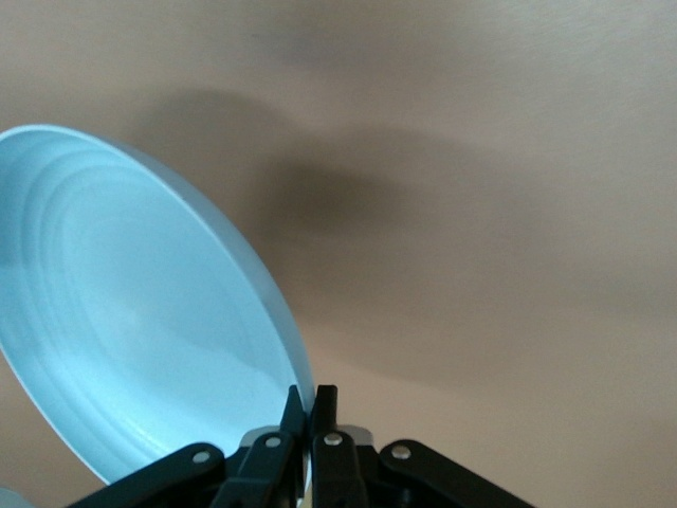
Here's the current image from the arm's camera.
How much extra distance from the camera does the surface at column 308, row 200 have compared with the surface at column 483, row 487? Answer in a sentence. The gap is 19.4 centimetres.
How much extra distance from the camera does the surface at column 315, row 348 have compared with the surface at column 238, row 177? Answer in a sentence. The gap is 6.6 centimetres.
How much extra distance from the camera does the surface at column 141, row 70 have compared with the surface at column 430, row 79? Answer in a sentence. The gap is 4.1 centimetres.
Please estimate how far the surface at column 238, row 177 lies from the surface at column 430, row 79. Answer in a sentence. The distance is about 14.6 centimetres.
